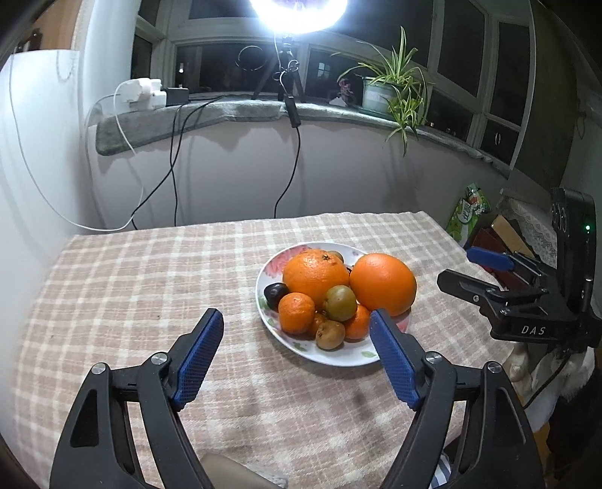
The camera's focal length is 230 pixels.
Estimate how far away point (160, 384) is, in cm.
5.7
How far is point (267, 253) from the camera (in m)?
0.34
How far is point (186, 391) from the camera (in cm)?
6.4
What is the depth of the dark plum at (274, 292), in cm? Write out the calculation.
True size ≈ 2.6 cm
Edges: (267, 304), (281, 282)
Apparent size = sqrt((281 - 267)^2 + (304 - 282)^2) = 26 px
Depth = focal length * true size / apparent size = 230 * 2.6 / 26 = 23.0 cm
